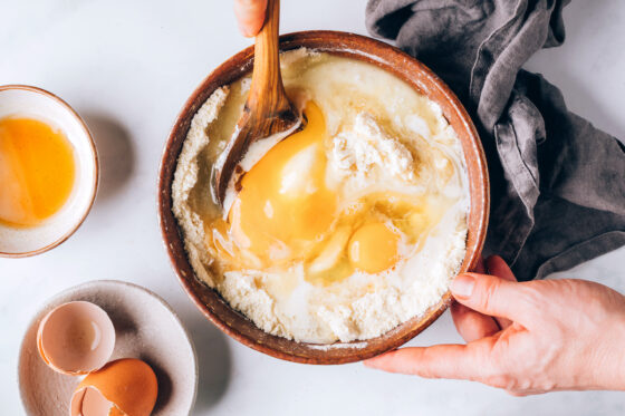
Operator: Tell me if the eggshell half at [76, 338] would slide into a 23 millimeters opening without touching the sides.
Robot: Nope
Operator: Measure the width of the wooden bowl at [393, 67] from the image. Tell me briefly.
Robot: 191 millimeters or so.
